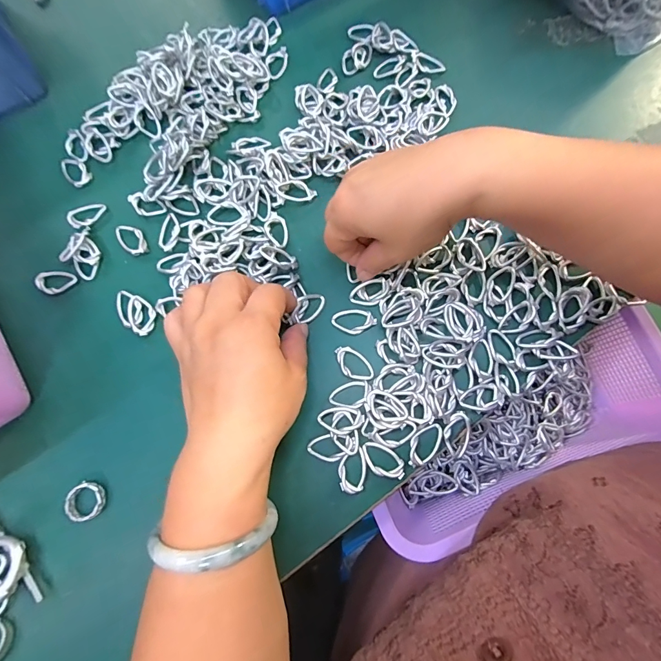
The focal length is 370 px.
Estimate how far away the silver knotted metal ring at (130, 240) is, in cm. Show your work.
Endpoints: (117, 240), (146, 241)
Actual span ≈ 2.4 cm
Apparent span = √((146 - 117)² + (241 - 240)²) = 29 px
Depth = focal length × actual span / apparent span = 370 × 2.4 / 29 = 30.6 cm
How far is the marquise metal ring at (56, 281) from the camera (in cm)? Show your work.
Endpoints: (34, 282), (78, 282)
Actual span ≈ 3.6 cm
Apparent span = 78 - 34 = 44 px
Depth = focal length × actual span / apparent span = 370 × 3.6 / 44 = 30.3 cm
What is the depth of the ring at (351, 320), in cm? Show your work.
Endpoints: (333, 325), (376, 318)
Actual span ≈ 3.4 cm
Apparent span = √((376 - 333)² + (325 - 318)²) = 44 px
Depth = focal length × actual span / apparent span = 370 × 3.4 / 44 = 28.6 cm
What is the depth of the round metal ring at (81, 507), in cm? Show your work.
Endpoints: (63, 501), (107, 501)
Actual span ≈ 3.0 cm
Apparent span = 107 - 63 = 44 px
Depth = focal length × actual span / apparent span = 370 × 3.0 / 44 = 25.2 cm
